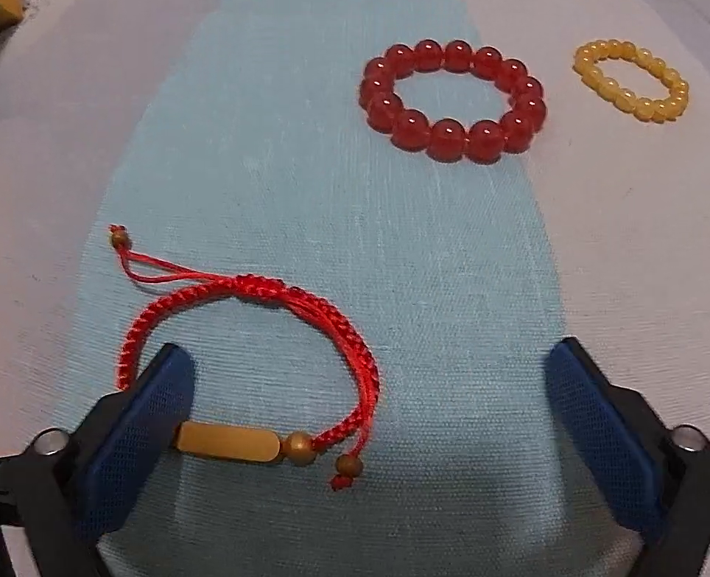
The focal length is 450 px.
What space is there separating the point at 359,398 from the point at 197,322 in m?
0.049

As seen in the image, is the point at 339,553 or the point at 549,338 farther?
the point at 549,338

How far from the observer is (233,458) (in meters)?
0.102

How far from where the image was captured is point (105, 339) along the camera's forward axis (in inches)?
4.70

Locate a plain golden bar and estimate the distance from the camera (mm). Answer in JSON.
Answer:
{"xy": [230, 443], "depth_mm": 103}

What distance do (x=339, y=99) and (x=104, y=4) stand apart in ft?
0.744

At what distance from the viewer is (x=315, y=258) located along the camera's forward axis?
0.432ft

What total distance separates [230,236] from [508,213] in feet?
0.290

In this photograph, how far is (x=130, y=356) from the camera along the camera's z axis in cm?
11.3

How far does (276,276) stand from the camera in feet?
0.422

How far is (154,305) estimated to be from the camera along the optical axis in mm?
121

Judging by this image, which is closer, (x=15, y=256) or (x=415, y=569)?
(x=415, y=569)

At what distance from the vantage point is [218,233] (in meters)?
0.136

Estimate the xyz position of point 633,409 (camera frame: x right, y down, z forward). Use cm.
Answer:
(5.6, 2.7, 7.8)

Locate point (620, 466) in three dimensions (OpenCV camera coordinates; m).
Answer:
(0.050, 0.036, 0.071)

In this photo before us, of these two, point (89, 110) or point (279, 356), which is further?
point (89, 110)

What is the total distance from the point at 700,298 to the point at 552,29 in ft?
0.544

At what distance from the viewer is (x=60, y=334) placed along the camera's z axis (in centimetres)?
12.0
